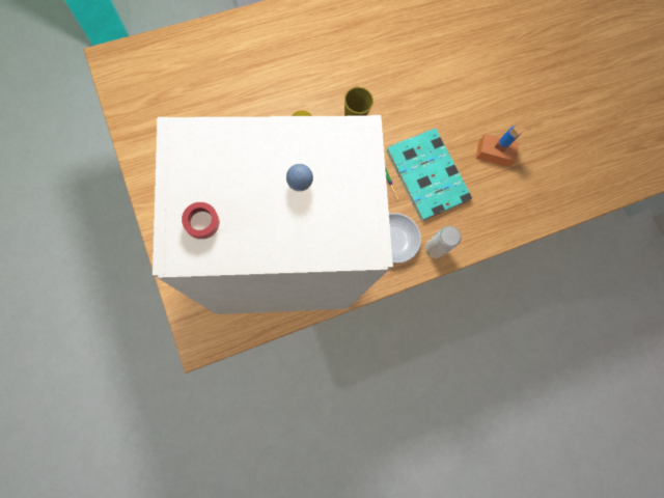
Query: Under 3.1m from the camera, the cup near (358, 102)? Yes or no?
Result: yes
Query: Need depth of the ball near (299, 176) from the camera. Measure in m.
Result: about 0.67m
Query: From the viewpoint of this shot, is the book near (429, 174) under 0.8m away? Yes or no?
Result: no
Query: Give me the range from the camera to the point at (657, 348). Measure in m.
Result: about 2.15m
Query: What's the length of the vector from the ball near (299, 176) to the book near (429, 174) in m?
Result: about 0.70m
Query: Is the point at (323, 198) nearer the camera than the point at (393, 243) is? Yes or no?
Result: yes
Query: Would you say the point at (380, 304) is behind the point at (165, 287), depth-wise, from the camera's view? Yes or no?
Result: yes
